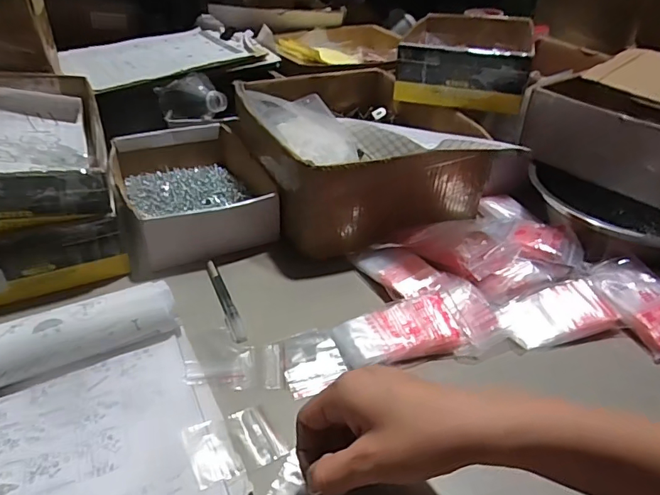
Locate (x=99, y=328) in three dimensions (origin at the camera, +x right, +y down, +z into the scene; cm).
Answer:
(-19.5, 6.9, 40.4)

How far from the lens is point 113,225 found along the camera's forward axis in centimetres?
49.9

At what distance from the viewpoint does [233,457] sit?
13.76 inches

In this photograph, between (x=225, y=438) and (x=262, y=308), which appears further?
(x=262, y=308)

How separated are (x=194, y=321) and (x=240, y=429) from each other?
0.13m

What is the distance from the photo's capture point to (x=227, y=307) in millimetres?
486

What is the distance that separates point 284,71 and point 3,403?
0.67 meters

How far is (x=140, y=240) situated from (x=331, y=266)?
8.37 inches

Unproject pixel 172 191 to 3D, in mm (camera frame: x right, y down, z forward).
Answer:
(-214, -76, 649)

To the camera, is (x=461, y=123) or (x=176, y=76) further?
(x=176, y=76)

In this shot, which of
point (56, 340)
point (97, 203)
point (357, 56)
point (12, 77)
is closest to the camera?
point (56, 340)

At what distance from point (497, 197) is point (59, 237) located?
0.56 meters

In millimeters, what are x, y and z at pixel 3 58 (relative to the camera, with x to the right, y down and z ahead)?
(-405, -234, 593)

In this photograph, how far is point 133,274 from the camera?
0.53 metres

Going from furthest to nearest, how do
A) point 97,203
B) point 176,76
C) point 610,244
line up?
point 176,76
point 610,244
point 97,203

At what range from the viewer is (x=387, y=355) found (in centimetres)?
42.2

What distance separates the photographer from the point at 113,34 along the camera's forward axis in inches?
37.59

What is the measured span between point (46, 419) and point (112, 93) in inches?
20.44

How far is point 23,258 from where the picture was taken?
47.4cm

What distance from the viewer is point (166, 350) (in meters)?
0.42

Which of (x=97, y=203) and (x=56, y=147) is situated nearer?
(x=97, y=203)

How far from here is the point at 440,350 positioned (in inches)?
17.42

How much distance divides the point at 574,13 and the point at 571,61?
31.1 cm
